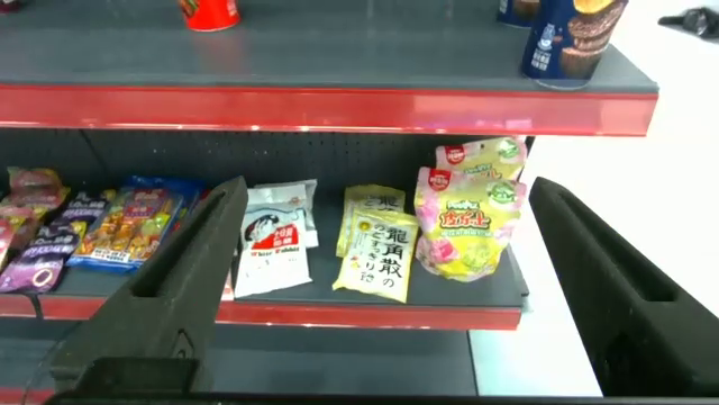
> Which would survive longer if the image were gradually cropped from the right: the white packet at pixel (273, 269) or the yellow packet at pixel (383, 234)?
The white packet
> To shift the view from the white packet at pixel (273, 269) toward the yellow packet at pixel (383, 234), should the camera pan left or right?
Right
